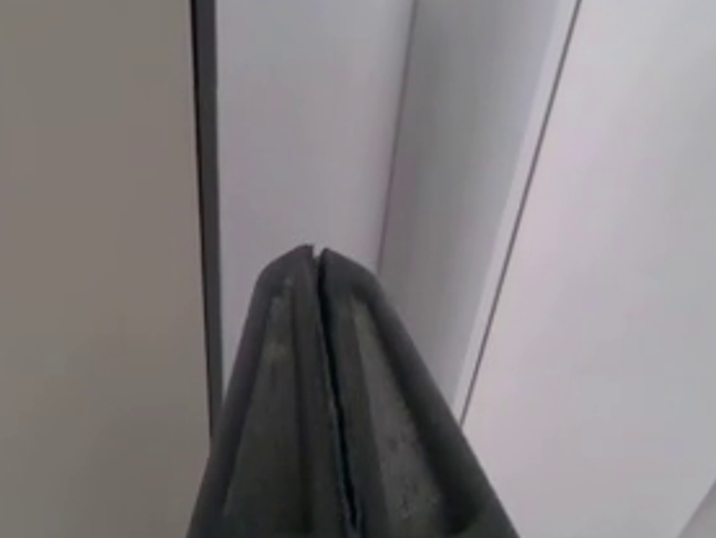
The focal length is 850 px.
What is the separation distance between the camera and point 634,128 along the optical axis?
46.1 cm

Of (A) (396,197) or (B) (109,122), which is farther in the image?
(A) (396,197)

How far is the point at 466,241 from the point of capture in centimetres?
55.9

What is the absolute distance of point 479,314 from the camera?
1.795 feet

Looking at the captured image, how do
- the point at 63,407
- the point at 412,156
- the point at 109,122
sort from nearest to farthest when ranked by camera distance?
the point at 109,122 → the point at 63,407 → the point at 412,156

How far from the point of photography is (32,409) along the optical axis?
548 mm

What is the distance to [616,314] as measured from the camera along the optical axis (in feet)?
1.852

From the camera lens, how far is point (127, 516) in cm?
64.6

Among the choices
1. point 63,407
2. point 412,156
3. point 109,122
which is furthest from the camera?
point 412,156

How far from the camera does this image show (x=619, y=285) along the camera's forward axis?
54.4 centimetres

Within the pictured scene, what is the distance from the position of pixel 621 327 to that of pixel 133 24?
0.361 meters

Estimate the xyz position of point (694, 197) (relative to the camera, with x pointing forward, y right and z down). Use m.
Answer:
(0.504, 0.182, -0.039)

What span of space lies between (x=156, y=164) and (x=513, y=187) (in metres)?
0.192

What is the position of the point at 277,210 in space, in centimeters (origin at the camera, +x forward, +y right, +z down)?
(80.0, -7.8, -5.4)

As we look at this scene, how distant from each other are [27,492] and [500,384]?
354mm

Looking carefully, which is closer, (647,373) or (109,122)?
(109,122)

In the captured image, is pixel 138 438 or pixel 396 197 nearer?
pixel 138 438

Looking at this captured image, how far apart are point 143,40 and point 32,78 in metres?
0.058

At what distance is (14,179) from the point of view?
0.427 metres

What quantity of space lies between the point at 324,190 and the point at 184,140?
0.374 meters

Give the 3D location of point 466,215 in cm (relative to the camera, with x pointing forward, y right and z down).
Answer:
(55.8, 6.5, -3.3)

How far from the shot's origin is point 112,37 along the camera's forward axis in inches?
15.10

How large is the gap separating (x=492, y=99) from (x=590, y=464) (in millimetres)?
323
